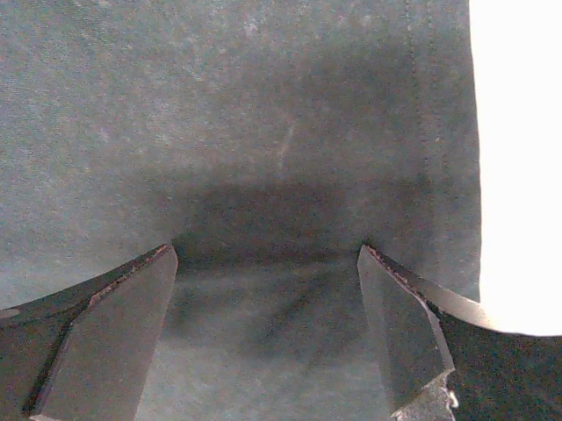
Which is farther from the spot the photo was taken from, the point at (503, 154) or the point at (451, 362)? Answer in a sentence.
Of the point at (503, 154) and the point at (451, 362), the more distant from the viewpoint is the point at (503, 154).
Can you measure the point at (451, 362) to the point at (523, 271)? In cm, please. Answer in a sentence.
Measured in 3D, the distance from the point at (451, 362) to the point at (523, 271) is 10.8 centimetres.
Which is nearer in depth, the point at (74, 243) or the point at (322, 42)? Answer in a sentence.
Of the point at (74, 243) and the point at (322, 42), the camera is closer to the point at (322, 42).
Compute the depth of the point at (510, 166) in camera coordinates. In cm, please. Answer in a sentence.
The point at (510, 166) is at a depth of 13.5 centimetres.
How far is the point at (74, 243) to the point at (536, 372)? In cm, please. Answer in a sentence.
The straight-line distance between the point at (74, 243) and the point at (536, 372) is 16.6 centimetres.
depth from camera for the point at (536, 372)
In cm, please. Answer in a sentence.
The depth of the point at (536, 372) is 5.2 centimetres.
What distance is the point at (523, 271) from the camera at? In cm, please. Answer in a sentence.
From where the picture was taken, the point at (523, 271) is about 15.1 centimetres away.
